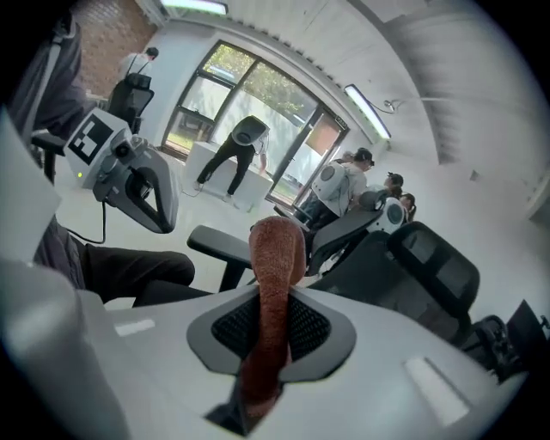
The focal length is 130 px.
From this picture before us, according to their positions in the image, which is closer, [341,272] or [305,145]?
[341,272]

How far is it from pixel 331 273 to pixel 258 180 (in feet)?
6.485

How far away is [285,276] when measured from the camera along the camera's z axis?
95 mm

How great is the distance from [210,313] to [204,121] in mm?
3188

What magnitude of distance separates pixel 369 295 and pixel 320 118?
11.254 ft

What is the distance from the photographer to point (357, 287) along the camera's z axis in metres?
0.369

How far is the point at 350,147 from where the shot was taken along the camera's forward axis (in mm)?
2699

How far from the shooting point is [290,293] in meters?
0.091

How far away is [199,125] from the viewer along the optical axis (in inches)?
82.21

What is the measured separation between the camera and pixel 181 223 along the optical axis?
1083 millimetres

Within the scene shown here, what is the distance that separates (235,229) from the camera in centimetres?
152.5

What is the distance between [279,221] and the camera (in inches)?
4.28

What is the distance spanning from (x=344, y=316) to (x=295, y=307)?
4.0 cm

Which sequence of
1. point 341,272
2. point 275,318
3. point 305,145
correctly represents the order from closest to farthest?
point 275,318, point 341,272, point 305,145

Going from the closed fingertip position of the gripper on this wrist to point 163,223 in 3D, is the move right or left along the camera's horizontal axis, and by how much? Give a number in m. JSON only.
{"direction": "left", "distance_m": 0.136}

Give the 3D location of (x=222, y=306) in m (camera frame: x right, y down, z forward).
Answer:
(-0.029, 0.046, 0.060)

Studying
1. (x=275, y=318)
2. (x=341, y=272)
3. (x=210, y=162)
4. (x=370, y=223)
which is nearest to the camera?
(x=275, y=318)

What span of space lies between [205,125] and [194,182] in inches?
57.22

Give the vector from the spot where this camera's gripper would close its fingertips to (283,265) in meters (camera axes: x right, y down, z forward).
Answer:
(0.013, -0.018, -0.009)

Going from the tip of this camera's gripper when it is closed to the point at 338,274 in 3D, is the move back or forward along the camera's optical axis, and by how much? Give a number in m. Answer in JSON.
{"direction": "forward", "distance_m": 0.322}

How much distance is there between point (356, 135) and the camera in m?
2.553

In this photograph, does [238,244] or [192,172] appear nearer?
[238,244]

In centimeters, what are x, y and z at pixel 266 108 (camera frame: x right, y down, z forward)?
(-17.4, -235.5, 221.7)

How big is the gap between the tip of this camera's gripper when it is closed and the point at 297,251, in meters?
0.038

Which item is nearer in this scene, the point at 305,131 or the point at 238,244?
the point at 238,244

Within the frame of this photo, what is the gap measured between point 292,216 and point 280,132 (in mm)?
2656

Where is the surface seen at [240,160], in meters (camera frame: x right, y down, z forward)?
(-0.471, -0.823, 1.628)
